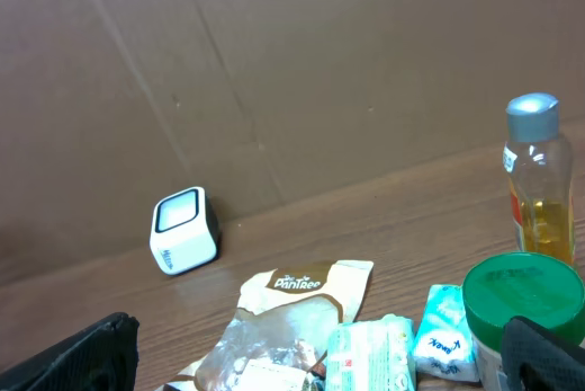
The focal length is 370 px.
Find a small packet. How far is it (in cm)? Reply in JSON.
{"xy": [443, 336], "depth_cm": 26.7}
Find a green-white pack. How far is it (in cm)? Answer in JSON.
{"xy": [370, 358], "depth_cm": 27.1}
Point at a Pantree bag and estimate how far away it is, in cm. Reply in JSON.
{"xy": [297, 325], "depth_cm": 33.3}
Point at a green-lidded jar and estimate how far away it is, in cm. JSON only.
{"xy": [527, 302], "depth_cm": 20.2}
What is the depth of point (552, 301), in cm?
19.7
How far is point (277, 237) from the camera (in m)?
0.556
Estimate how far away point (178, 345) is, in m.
0.407
